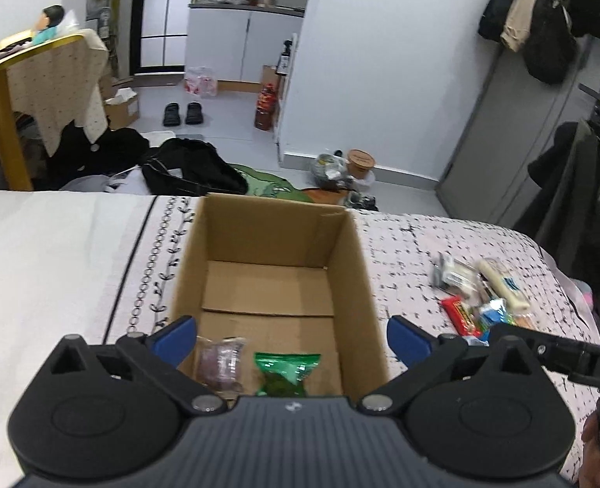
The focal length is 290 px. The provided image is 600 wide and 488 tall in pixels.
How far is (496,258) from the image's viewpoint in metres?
0.403

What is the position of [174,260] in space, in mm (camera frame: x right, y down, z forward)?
(-155, 20, 336)

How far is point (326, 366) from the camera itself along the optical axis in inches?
10.88

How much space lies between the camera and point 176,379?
0.065m

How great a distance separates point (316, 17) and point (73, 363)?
133.8 centimetres

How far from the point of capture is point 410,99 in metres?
1.224

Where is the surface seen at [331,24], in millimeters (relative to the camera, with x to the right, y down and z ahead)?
(142, -933, 974)

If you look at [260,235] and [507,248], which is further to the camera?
[507,248]

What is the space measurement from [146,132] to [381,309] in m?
1.670

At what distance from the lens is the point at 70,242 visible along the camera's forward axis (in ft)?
1.019

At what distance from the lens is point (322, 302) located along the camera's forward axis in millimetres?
327

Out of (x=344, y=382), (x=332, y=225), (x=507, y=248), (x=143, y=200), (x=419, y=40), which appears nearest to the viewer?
(x=344, y=382)

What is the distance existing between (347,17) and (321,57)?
0.752ft

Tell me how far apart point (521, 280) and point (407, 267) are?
0.236m

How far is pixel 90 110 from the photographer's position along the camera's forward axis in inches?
24.77

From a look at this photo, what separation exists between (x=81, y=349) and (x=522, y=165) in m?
1.419

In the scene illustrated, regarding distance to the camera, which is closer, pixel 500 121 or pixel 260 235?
pixel 260 235

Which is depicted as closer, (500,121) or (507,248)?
(507,248)

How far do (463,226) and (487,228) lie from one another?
3.03 inches

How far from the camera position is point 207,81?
6.280 ft

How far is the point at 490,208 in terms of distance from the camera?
1161 millimetres

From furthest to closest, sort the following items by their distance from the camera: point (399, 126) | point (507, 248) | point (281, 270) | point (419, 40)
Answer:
point (399, 126)
point (419, 40)
point (507, 248)
point (281, 270)

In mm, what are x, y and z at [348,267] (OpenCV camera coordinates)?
(49, 23, 291)
